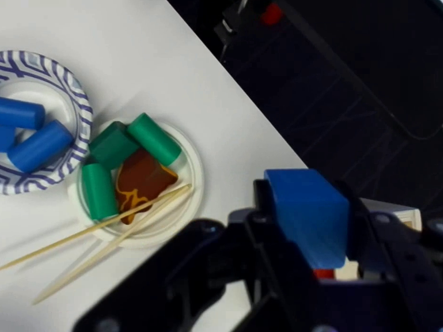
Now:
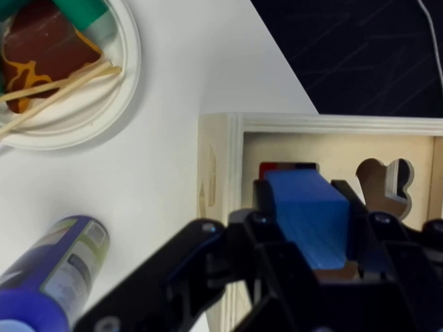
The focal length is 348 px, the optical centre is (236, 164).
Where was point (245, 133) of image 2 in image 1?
hidden
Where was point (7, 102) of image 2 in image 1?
[121, 219]
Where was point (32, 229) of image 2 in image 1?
hidden
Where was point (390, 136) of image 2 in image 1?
hidden
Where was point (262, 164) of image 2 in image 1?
hidden
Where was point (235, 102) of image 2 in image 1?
hidden
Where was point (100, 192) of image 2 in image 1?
hidden
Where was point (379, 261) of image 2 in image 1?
on the gripper
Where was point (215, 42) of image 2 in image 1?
[251, 156]
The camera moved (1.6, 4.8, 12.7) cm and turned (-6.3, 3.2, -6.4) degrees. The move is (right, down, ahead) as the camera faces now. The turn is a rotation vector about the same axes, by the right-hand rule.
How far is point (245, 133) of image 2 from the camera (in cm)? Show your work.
In image 1: hidden, so can't triangulate
Depth by eye ≈ 18.4 cm
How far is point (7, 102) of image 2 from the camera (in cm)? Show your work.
In image 1: (121, 219)
Lens distortion: small
With the camera's turn undone = (121, 219) rotated by (6.3, -3.2, 6.4) degrees = (97, 167)
Parallax in x = 97 - 7 = 90 px
Pixels from centre = 97 - 236 = -139 px
Depth = (focal length · move right - pixels from centre · move ahead) / parallax = (348 · 1.6 - (-139) · 12.7) / 90 = (556.8 - (-1765.3)) / 90 = 2322.1 / 90 = 25.8 cm
